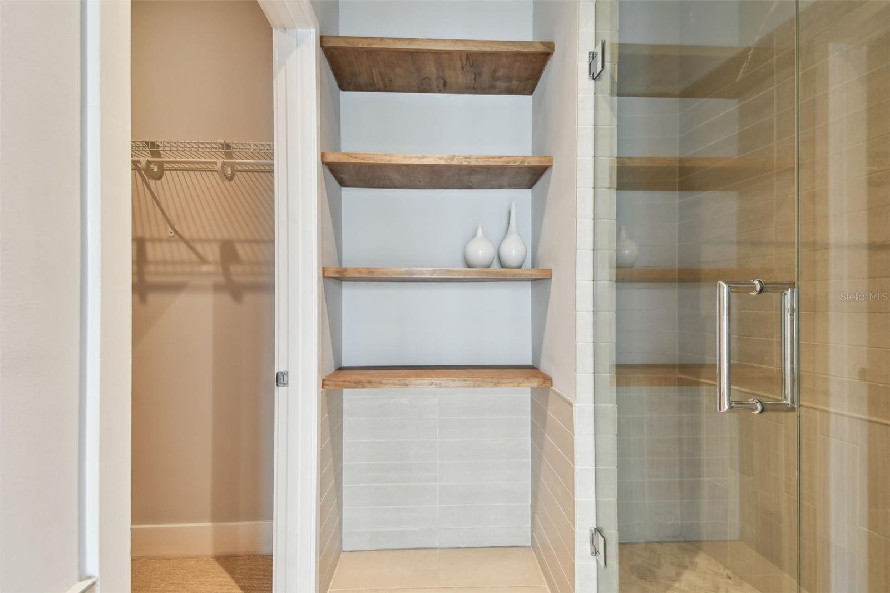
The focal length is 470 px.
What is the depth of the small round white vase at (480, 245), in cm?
185.6
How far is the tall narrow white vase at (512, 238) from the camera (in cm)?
186.0
